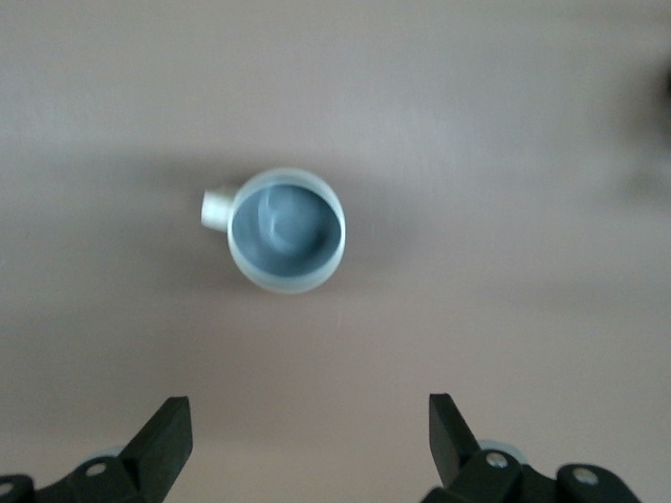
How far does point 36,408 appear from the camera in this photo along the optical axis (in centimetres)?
41.6

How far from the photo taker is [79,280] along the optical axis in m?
0.39

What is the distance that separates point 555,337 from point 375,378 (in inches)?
7.30

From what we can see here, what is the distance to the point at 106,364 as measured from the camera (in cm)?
40.6

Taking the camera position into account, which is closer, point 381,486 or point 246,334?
point 246,334

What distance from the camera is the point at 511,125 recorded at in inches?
14.10

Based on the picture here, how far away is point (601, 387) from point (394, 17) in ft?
1.36

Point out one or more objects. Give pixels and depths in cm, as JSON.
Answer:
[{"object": "cup", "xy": [285, 228], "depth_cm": 36.9}]

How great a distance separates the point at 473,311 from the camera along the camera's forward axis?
39.9 cm

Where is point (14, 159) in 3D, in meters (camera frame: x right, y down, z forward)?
(-0.289, -0.083, 0.359)

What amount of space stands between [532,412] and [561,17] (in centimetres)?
37.7

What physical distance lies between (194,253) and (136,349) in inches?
4.67

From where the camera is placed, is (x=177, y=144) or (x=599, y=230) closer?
(x=177, y=144)

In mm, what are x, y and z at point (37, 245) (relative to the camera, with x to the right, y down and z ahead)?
(-282, -7, 377)

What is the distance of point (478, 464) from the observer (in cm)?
10.3

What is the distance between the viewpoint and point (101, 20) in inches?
13.15

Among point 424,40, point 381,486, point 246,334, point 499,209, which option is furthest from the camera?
point 381,486

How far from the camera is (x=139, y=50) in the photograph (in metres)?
0.34
